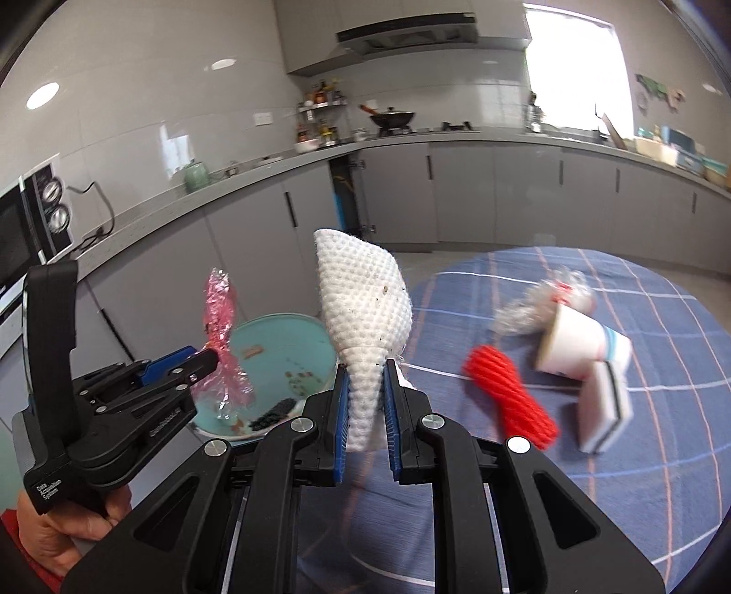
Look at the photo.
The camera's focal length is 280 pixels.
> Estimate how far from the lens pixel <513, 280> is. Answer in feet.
Its depth is about 1.2ft.
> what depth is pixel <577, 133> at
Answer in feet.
Depth: 4.5ft.
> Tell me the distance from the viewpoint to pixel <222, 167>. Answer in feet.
The camera is 4.3ft from pixel <222, 167>.
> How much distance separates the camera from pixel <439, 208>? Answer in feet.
About 5.4ft from the camera.
